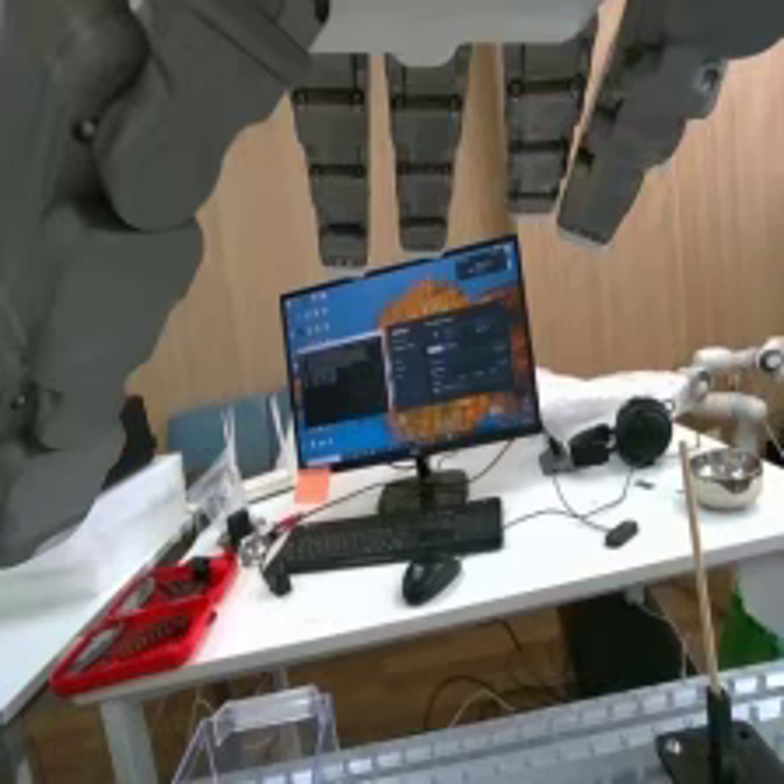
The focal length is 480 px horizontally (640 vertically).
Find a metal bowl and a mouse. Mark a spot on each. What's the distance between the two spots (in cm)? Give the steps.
Metal bowl: pixel (722, 477), depth ~ 76.0 cm
Mouse: pixel (425, 579), depth ~ 72.2 cm
Offset in the image plane ~ 49.0 cm
Depth offset = 76.0 - 72.2 = 3.8 cm
Distance = sqrt(offset in the image plane**2 + depth offset**2) = sqrt(49.0**2 + 3.8**2) = 49.1 cm
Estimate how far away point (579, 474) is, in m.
1.012
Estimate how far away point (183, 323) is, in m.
2.727
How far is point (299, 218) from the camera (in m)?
2.690
